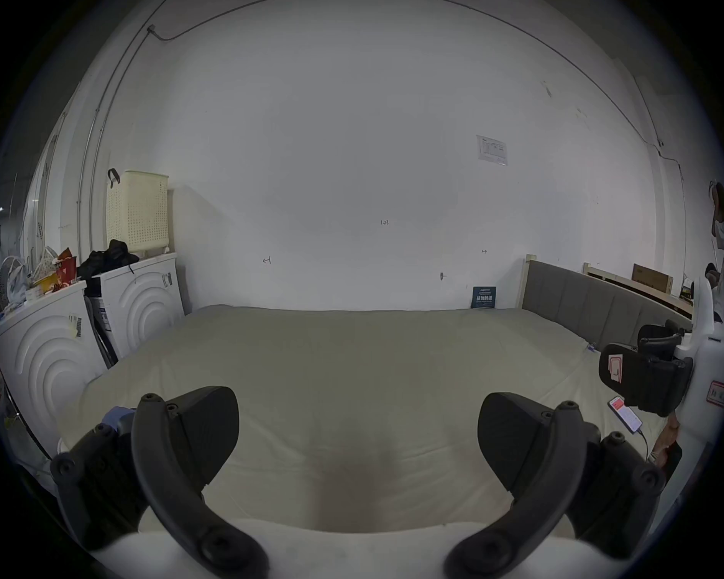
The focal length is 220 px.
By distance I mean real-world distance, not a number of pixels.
**What is the Euclidean distance between point (243, 250) and point (293, 320)? Answer in a sentence.**
That's roughly 0.508 meters.

**What is the Euclidean distance between point (252, 154) and point (482, 289)? Answer in a sentence.**
That's roughly 1.559 meters.

**What is the Euclidean distance between point (462, 382) and point (433, 400)? Answer in a sentence.**
That's roughly 0.124 meters.

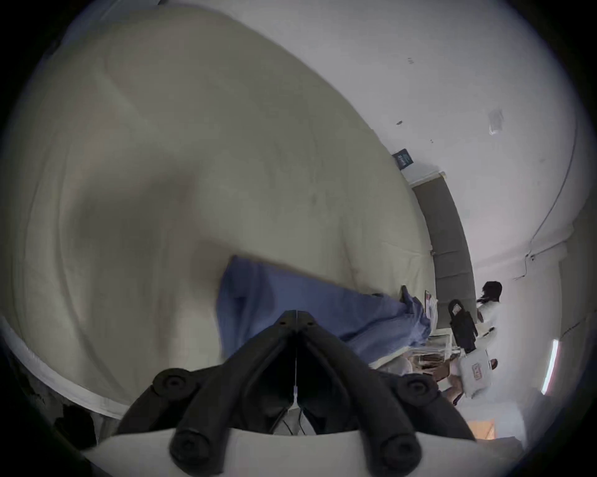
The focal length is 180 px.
**What is the Euclidean distance between point (197, 207) and point (171, 187)? Answer in a sentence.**
That's roughly 0.031 meters.

**What is the Euclidean distance between point (222, 120) and point (376, 133)? Answer in a sentence.**
That's roughly 1.141 meters.

**What is the Euclidean distance between point (150, 303) and point (297, 233)? Answer in a sentence.**
That's roughly 0.170 meters.

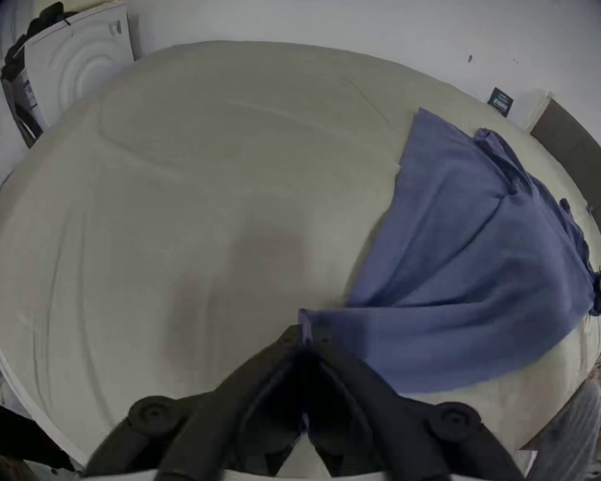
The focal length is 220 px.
**What is the Euclidean distance between point (251, 85) and point (238, 64)? Answer in a sentence.**
That's roughly 0.168 meters.

**What is the Euclidean distance between point (362, 180) and point (195, 62)? Answer in a sentence.**
That's roughly 0.565 meters.

**What is the Euclidean distance between point (326, 145) and point (354, 196)? Answer in a sentence.**
That's roughly 0.070 meters.

